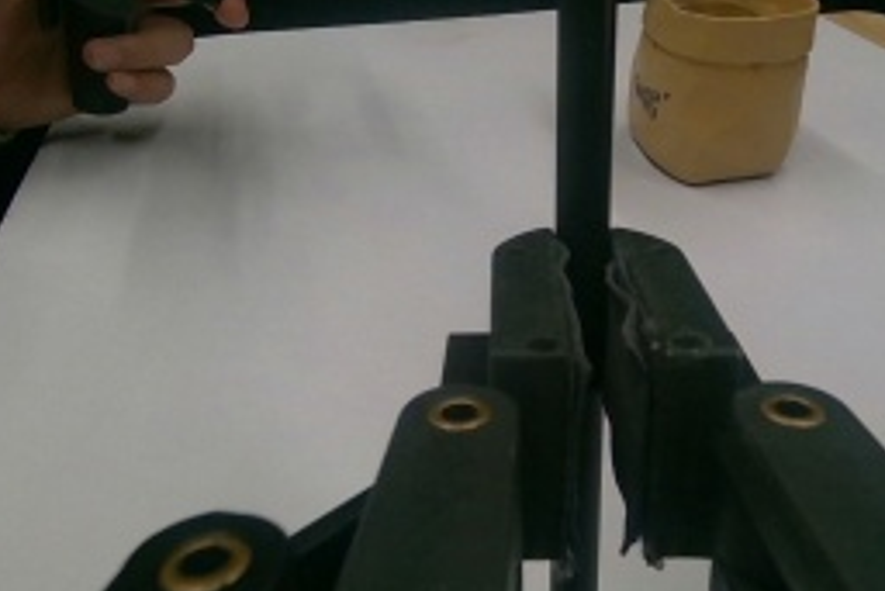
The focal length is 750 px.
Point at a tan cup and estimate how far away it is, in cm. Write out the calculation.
Position in the image: (724, 46)
Endpoints: (633, 60), (800, 90)
Span in the image = sqrt((800 - 633)^2 + (90 - 60)^2) = 170 px
True span ≈ 7.3 cm
Depth = focal length * true span / span in the image = 750 * 7.3 / 170 = 32.2 cm
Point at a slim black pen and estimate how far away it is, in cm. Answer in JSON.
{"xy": [592, 177], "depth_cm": 8.7}
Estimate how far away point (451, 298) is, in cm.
26.9
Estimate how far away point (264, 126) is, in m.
0.384
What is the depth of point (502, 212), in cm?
31.9
